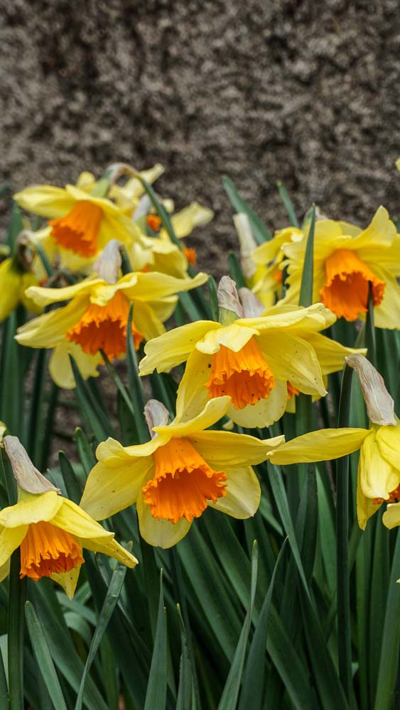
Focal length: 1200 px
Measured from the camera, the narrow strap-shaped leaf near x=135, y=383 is 57.9 cm away.
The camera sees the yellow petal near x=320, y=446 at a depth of 48.9 cm.
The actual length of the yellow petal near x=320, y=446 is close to 4.1 cm.
